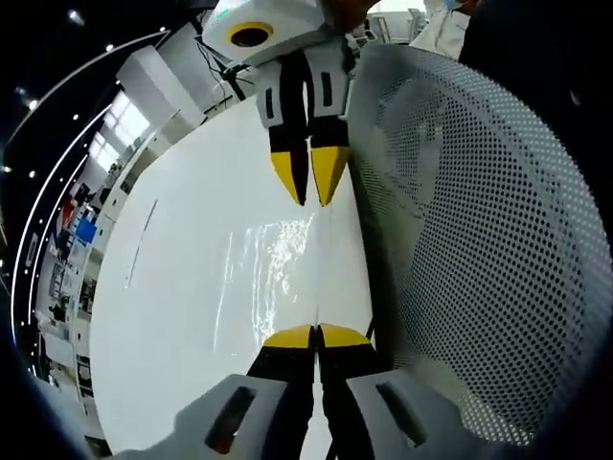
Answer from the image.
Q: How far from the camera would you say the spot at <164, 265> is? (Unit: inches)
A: 12.7in
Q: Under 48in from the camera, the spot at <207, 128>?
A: yes
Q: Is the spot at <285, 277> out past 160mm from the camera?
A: yes
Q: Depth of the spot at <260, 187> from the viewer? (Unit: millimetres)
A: 318mm
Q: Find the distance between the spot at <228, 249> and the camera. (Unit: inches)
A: 10.9in
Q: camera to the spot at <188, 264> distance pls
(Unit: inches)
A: 11.6in
